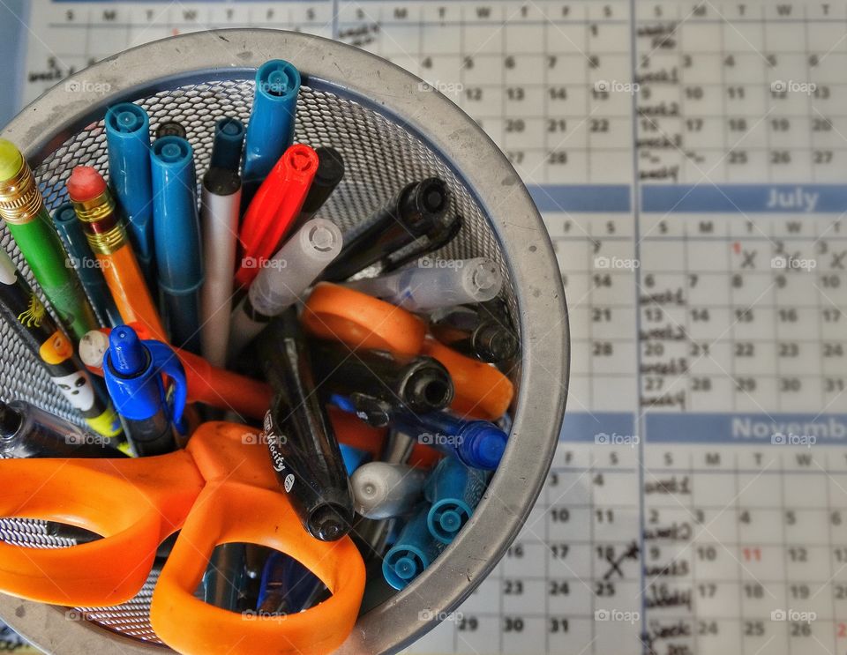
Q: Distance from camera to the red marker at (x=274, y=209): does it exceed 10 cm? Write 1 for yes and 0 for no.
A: 1
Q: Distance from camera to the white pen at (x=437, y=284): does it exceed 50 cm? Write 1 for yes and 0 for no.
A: 0
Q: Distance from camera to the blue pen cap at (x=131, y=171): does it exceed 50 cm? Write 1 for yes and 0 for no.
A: 0
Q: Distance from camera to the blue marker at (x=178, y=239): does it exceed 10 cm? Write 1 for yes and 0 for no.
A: 1
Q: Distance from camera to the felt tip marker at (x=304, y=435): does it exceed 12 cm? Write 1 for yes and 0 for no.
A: 1
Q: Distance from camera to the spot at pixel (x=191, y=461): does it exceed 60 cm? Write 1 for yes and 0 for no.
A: 0
